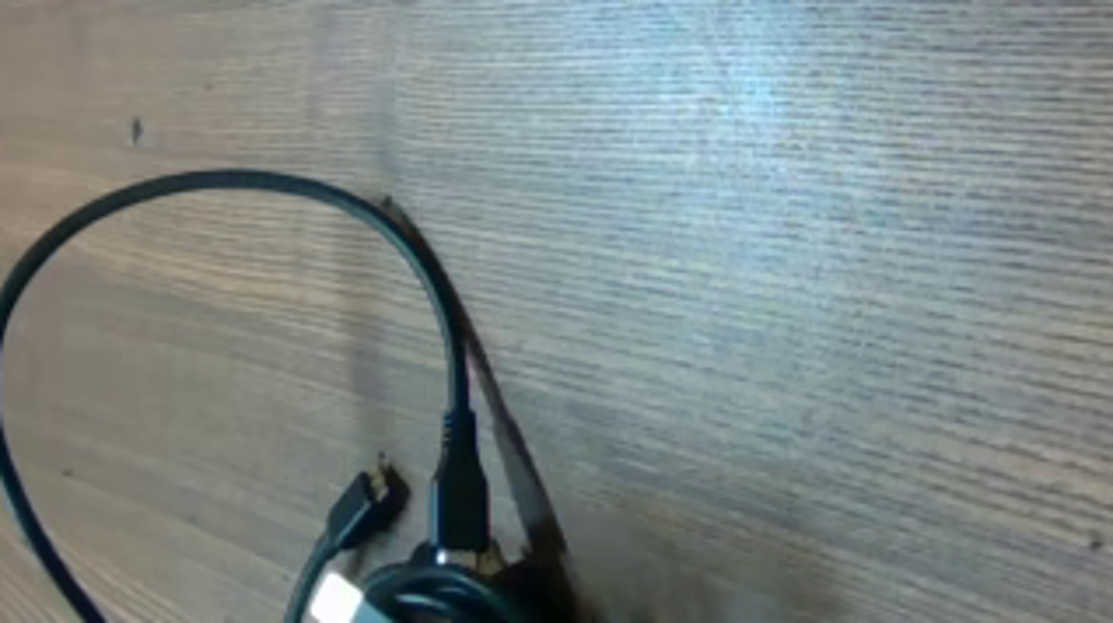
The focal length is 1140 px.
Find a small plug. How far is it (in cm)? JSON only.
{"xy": [372, 498], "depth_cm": 34.1}
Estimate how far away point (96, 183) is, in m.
0.458
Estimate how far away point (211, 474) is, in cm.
40.9
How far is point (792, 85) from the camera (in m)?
0.243
